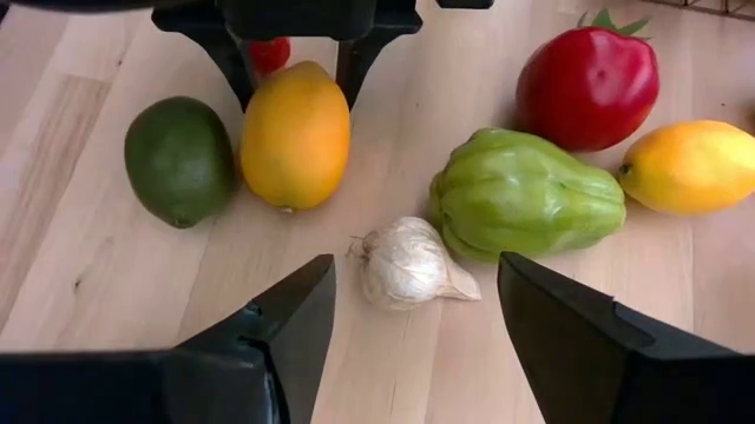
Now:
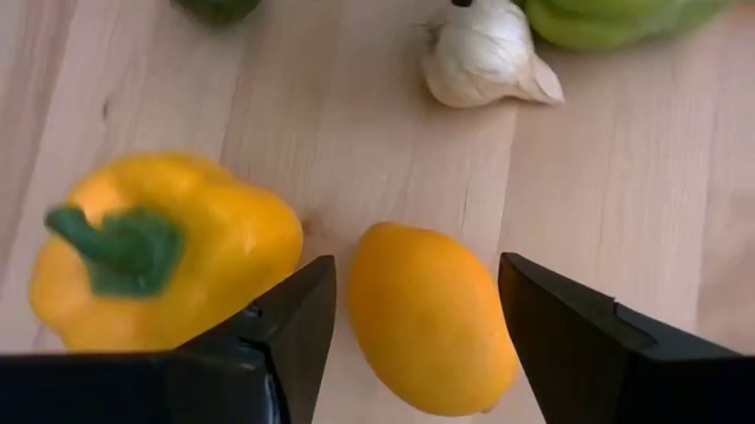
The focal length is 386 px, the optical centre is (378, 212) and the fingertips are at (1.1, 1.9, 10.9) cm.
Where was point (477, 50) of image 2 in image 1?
[397, 280]
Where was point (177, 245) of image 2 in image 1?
out of view
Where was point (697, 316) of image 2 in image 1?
out of view
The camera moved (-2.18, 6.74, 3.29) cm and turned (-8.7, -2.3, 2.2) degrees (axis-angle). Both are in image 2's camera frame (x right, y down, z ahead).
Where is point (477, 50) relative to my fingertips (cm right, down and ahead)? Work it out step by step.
Same point in image 1: (397, 280)
Lens distortion: small
Without the rotation = (397, 280) rotated by (8.7, 2.3, -2.2) degrees = (414, 220)
Disparity in y = 220 - 50 = 170 px
Pixels from centre = 220 - 212 = 8 px
Depth = (focal length * move down - pixels from centre * move ahead) / disparity = (386 * 6.74 - 8 * 3.29) / 170 = (2601.64 - 26.32) / 170 = 2575.32 / 170 = 15.1 cm
Right of the camera = (x - centre x) * depth / focal length = (477 - 378) * 15.1 / 386 = 3.9 cm
Down from the camera = (y - centre y) * depth / focal length = (50 - 212) * 15.1 / 386 = -6.3 cm
From the fingertips = (right, down, depth) - fingertips = (3.9, -6.3, 15.1) - (1.1, 1.9, 10.9) = (2.8, -8.2, 4.2) cm
Would the fingertips close on that exact spot? no
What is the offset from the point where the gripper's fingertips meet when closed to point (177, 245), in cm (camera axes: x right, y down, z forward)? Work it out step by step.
Same point in image 1: out of view, so can't triangulate
Depth: about 11.6 cm
Right of the camera = (x - centre x) * depth / focal length = (177 - 378) * 11.6 / 386 = -6.0 cm
Down from the camera = (y - centre y) * depth / focal length = (245 - 212) * 11.6 / 386 = 1.0 cm
From the fingertips = (right, down, depth) - fingertips = (-6.0, 1.0, 11.6) - (1.1, 1.9, 10.9) = (-7.1, -0.9, 0.7) cm
Would the fingertips close on that exact spot? no
